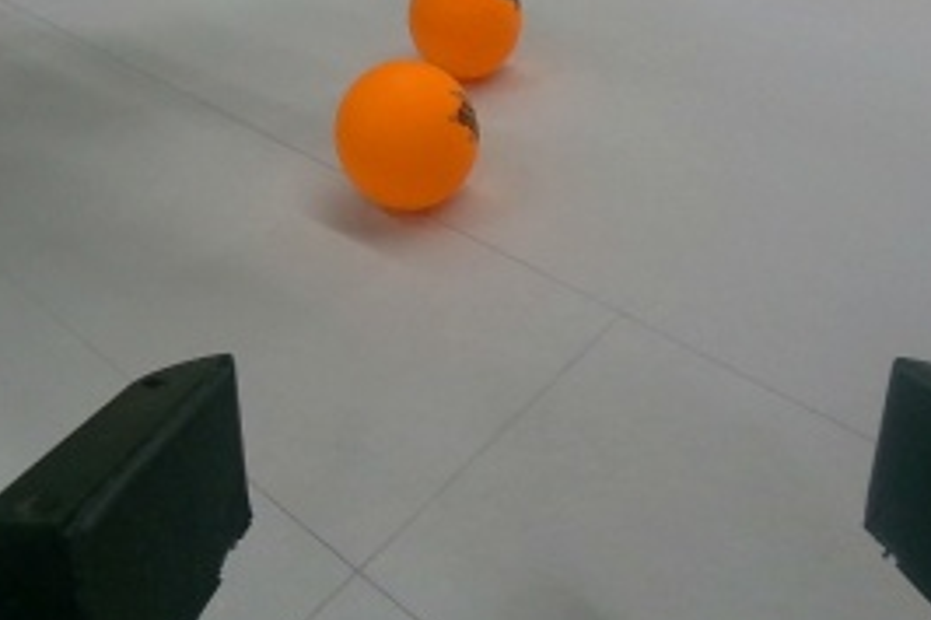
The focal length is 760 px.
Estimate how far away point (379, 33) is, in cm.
30.9
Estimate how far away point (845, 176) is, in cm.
23.6
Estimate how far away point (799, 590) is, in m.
0.141
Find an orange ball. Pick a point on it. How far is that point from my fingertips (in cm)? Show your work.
Where the fingertips would meet: pixel (545, 401), depth ≈ 11.2 cm
Orange ball: pixel (463, 5), depth ≈ 25.3 cm
Ahead = object depth - fingertip depth = 25.3 - 11.2 = 14.1 cm
Right of the fingertips ≈ -1.6 cm
Down from the fingertips ≈ -12.4 cm
Total distance = sqrt(ahead^2 + right^2 + down^2) = sqrt(14.1^2 + (-1.6)^2 + (-12.4)^2) = 18.8 cm
